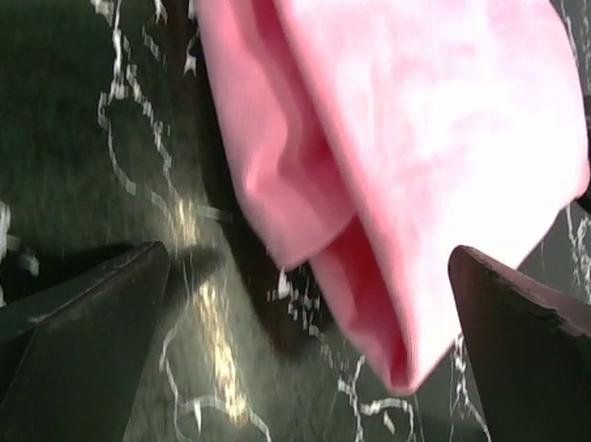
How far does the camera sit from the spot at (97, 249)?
14.4 cm or so.
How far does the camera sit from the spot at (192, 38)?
16.7 cm or so.
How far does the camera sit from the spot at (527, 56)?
23.2 cm or so.
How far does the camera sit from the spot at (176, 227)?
16.1 cm or so.
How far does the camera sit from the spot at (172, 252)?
16.0 cm or so.
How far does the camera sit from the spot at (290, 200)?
17.1 cm or so.
